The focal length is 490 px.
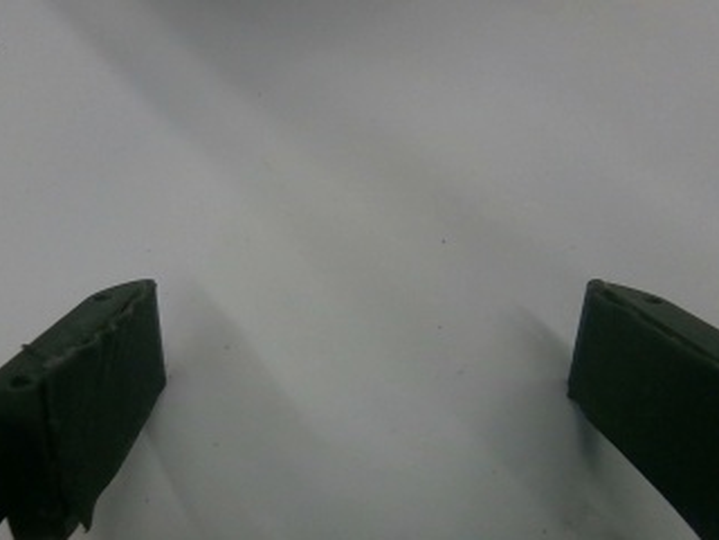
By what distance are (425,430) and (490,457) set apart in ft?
0.044

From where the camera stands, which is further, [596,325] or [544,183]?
[544,183]

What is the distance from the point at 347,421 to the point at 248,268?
41mm

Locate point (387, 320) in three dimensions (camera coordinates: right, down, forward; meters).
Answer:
(0.006, 0.011, 0.109)

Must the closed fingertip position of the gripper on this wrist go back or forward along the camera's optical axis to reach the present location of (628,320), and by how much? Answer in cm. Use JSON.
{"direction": "back", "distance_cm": 3.8}

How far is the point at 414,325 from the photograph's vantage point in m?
0.109

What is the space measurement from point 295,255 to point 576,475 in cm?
7.4

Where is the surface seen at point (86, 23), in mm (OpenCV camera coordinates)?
(-87, -78, 147)

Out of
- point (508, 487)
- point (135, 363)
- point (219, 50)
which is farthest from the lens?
point (219, 50)

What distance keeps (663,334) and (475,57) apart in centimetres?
11.0

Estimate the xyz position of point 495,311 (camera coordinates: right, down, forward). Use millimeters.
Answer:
(30, 9, 112)

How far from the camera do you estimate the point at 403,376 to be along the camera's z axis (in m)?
0.104

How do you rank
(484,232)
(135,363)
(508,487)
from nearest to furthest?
(135,363) → (508,487) → (484,232)

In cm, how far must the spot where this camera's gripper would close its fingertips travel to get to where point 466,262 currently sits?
2.7

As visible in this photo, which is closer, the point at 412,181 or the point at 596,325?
the point at 596,325

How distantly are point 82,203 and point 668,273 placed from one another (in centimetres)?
14.3

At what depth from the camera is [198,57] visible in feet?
0.471

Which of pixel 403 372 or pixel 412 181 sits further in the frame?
pixel 412 181

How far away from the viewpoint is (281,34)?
15.0 centimetres

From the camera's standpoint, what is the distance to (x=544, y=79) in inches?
5.83

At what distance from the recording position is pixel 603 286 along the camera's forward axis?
8.1cm

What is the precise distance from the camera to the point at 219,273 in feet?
0.365

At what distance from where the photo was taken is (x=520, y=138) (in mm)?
137

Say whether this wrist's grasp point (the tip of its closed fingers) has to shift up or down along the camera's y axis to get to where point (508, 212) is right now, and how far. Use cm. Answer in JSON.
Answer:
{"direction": "up", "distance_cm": 2.1}

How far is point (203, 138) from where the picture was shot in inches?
5.08

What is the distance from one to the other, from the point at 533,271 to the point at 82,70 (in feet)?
0.452

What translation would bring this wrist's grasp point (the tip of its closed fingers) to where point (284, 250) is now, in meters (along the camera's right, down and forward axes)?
(-0.018, -0.011, 0.002)
